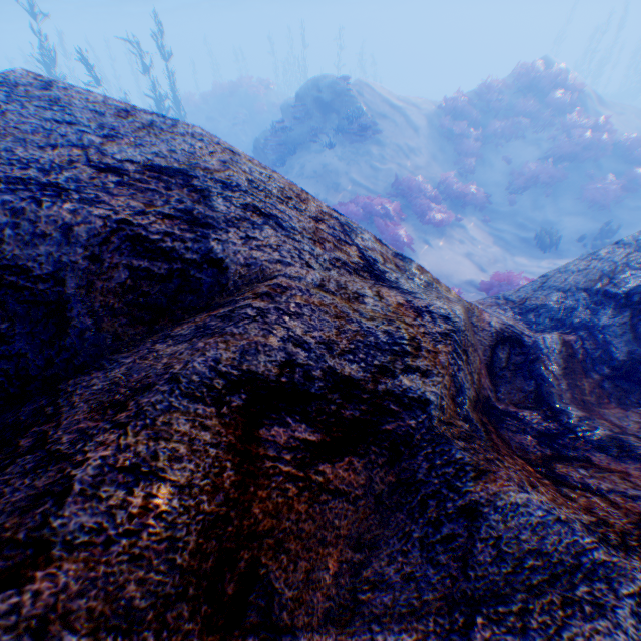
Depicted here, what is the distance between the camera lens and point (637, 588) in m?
1.10

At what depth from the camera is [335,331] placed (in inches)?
58.1

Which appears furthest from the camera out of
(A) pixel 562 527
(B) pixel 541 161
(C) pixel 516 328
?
(B) pixel 541 161

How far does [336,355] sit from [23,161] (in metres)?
1.67

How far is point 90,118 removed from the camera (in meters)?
1.76

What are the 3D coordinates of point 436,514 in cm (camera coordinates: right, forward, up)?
(45, 125, -76)

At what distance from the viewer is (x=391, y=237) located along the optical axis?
36.2 feet

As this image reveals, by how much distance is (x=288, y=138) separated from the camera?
14.9 metres

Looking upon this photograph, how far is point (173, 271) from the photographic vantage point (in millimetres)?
1449

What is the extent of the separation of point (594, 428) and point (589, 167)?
52.5 ft

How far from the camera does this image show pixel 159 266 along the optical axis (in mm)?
1435

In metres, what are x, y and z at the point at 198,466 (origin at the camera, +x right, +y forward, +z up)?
(-0.36, 0.96, -0.44)

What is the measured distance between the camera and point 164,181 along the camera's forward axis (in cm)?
163

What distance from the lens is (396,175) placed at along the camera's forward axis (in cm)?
1318

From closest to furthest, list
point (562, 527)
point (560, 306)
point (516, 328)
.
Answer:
point (562, 527)
point (516, 328)
point (560, 306)

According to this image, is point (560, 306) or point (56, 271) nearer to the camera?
point (56, 271)

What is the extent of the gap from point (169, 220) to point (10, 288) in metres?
0.67

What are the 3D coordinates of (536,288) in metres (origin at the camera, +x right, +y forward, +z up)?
(2.78, 4.12, 0.41)

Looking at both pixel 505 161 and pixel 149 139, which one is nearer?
pixel 149 139

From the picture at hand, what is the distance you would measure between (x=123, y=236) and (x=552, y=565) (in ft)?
6.95

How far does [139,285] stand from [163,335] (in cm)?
25

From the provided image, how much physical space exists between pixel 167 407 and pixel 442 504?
1094mm

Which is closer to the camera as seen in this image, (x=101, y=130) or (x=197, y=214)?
(x=197, y=214)
